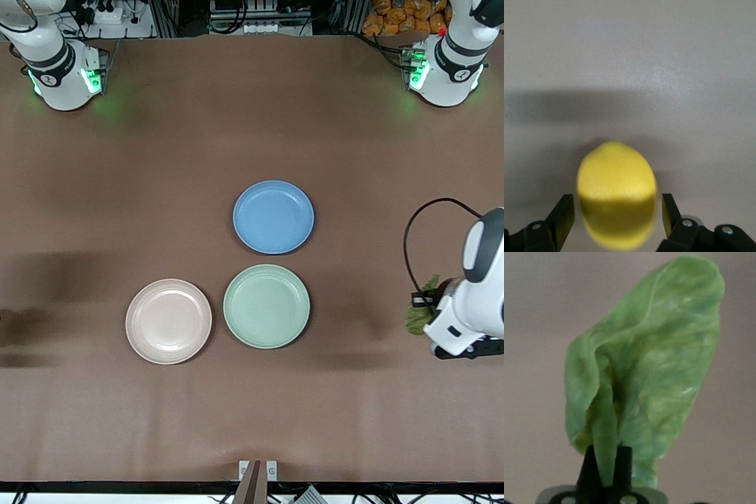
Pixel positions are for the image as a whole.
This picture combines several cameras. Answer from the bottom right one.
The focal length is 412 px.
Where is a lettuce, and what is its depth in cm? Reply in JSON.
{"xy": [646, 360], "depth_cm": 15.8}
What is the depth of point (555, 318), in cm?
29.5
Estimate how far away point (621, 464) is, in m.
0.144
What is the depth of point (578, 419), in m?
0.152
